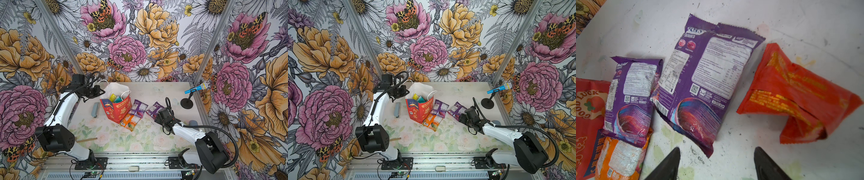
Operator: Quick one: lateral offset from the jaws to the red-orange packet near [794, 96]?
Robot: Right by 6.4 cm
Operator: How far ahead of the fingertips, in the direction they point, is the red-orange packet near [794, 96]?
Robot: 1.0 cm
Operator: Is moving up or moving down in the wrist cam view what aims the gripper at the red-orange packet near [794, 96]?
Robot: Up
